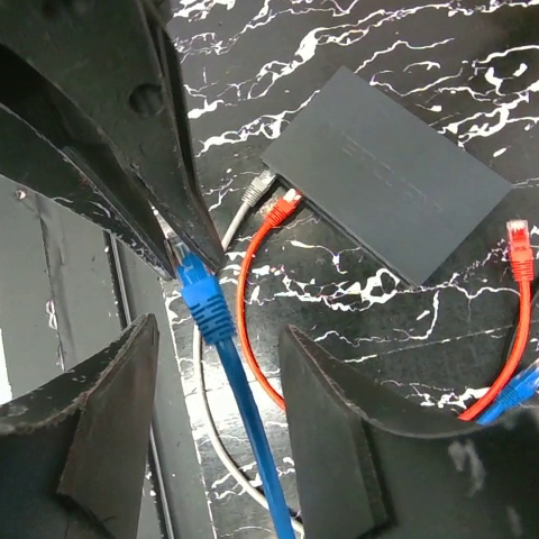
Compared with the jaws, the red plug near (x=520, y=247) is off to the right.
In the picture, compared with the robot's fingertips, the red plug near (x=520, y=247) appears higher.
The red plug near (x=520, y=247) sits 30.8 centimetres from the camera.
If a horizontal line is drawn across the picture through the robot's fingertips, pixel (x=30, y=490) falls below it.
